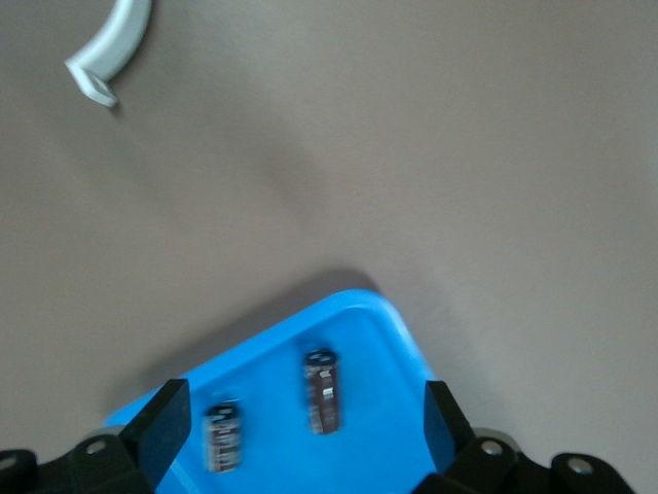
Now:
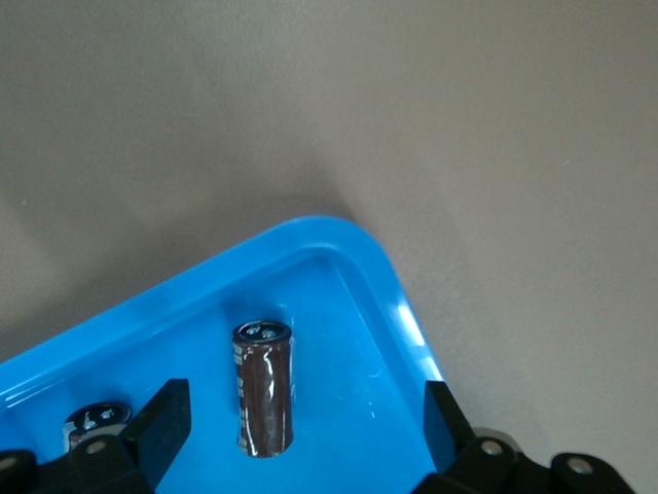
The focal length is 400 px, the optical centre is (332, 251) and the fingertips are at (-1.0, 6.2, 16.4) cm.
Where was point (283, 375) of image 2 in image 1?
[335, 383]
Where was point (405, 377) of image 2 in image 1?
[414, 383]
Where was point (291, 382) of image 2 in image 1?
[340, 387]
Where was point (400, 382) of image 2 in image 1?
[411, 386]
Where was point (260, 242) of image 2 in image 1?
[320, 307]
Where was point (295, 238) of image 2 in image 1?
[340, 302]
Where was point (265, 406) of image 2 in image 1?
[325, 402]
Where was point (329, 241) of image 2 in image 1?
[361, 303]
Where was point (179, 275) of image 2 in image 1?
[271, 329]
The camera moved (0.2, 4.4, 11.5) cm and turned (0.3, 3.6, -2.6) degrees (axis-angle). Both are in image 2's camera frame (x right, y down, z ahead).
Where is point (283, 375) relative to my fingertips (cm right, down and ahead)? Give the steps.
Match in image 1: (335, 383)
Lens distortion: small
With the camera's turn undone = (335, 383) rotated by (-0.3, -3.6, 2.6) degrees = (304, 385)
Shift in x = 304 - 283 = 21 px
Pixels from centre = 304 - 332 = -28 px
Depth = (focal length × move right - pixels from centre × move ahead) / shift = (400 × 0.2 - (-28) × 11.5) / 21 = (80 - (-322)) / 21 = 402 / 21 = 19.1 cm
Right of the camera = (x - centre x) × depth / focal length = (283 - 332) × 19.1 / 400 = -2.3 cm
Down from the camera = (y - centre y) × depth / focal length = (375 - 251) × 19.1 / 400 = 5.9 cm
Offset = (right, down, depth) - fingertips = (-2.3, 5.9, 19.1) - (-1.0, 6.2, 16.4) = (-1.3, -0.3, 2.7) cm
Between the fingers? no
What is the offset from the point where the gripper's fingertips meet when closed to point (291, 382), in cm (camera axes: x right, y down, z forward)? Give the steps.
Match in image 1: (340, 387)
Lens distortion: small, but the point shifts too little to triangulate reliably
Depth by eye ≈ 19.6 cm
Right of the camera = (x - centre x) × depth / focal length = (291 - 332) × 19.6 / 400 = -2.0 cm
Down from the camera = (y - centre y) × depth / focal length = (382 - 251) × 19.6 / 400 = 6.4 cm
Offset = (right, down, depth) - fingertips = (-2.0, 6.4, 19.6) - (-1.0, 6.2, 16.4) = (-1.0, 0.2, 3.2) cm
Between the fingers? no
